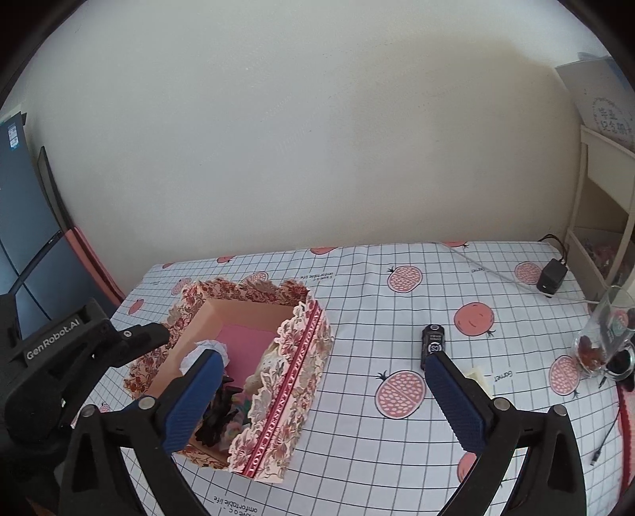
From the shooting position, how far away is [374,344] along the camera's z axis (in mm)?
348

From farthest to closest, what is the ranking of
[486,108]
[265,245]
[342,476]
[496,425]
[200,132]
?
[265,245]
[200,132]
[486,108]
[342,476]
[496,425]

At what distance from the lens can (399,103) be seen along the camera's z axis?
1.180 ft

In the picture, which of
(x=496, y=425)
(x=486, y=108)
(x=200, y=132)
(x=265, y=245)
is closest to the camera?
(x=496, y=425)

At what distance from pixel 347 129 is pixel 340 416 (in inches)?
19.76

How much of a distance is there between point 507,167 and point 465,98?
17.2 centimetres

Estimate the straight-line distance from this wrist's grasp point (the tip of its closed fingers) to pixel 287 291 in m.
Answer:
0.200

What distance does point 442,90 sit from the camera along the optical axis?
12.32 inches

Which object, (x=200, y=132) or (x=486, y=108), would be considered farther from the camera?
(x=200, y=132)

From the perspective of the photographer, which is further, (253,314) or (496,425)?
(253,314)

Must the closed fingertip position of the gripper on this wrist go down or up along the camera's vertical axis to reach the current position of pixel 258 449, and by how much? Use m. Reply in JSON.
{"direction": "down", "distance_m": 0.126}

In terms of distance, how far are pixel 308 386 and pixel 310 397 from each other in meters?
0.017

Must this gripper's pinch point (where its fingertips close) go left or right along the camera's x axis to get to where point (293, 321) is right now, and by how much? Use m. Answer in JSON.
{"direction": "left", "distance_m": 0.032}

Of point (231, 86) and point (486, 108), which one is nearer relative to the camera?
point (486, 108)

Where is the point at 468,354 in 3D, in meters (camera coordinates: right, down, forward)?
(0.206, 0.105, 0.288)

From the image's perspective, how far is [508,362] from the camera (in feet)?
0.830

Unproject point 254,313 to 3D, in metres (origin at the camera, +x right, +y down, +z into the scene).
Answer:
(-0.110, 0.055, 0.391)

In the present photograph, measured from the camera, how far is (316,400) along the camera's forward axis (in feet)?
0.996

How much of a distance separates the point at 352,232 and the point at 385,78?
0.368 m

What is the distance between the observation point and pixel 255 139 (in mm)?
478

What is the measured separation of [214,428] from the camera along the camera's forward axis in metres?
0.239

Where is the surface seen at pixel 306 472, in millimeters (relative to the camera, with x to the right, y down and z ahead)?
(-18, 233, 229)

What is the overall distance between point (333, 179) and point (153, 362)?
500 millimetres

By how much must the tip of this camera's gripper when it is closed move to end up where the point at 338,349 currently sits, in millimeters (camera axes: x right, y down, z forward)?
(24, 69, 229)

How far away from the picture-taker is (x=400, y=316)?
0.372 meters

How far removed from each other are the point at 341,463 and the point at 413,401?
0.118 m

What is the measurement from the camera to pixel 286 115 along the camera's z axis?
428mm
